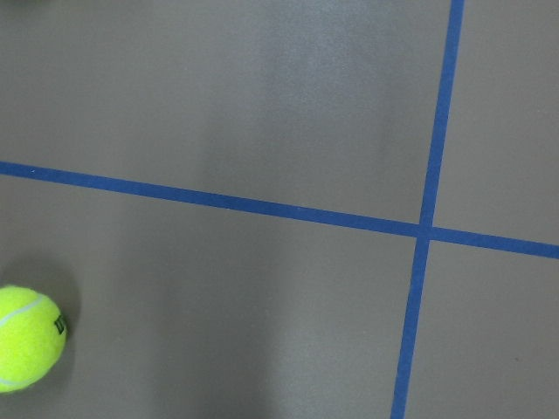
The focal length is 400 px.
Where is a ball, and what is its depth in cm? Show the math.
Position in the image: (33, 331)
Endpoints: (33, 291), (33, 382)
Span in pixels = 382 - 291 = 91 px
Actual span: about 6.0 cm
Depth = focal length * actual span / span in pixels = 400 * 6.0 / 91 = 26.4 cm
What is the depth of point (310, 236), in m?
0.31
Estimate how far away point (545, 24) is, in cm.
31.1
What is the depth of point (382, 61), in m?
0.31
